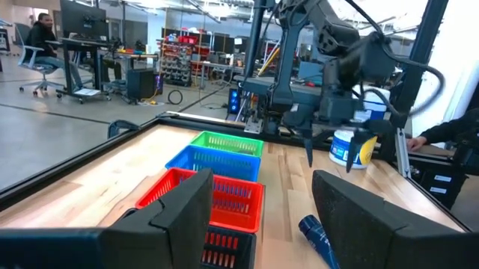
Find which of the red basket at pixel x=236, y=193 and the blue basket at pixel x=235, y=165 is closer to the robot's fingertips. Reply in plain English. The red basket is nearest.
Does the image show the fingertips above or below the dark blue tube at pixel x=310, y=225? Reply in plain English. In the image, the fingertips are above the dark blue tube at pixel x=310, y=225.
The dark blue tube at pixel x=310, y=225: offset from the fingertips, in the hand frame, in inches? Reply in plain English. Move 3.3 inches right, 6.9 inches down and 7.0 inches forward.
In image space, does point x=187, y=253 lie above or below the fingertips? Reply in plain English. Point x=187, y=253 appears below the fingertips in the picture.
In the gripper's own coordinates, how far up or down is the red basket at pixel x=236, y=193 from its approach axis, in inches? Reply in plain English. For the arm to point straight at the red basket at pixel x=236, y=193, its up/down shift in the tool frame is 6.0 inches down.
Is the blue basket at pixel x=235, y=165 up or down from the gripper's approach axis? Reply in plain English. In the gripper frame, the vertical direction toward the blue basket at pixel x=235, y=165 is down.
